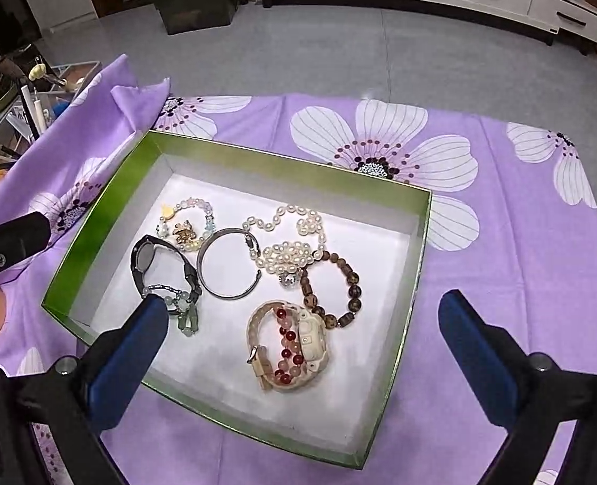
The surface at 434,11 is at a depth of 1244 mm.
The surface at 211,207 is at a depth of 325 mm.
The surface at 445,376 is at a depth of 238 mm.
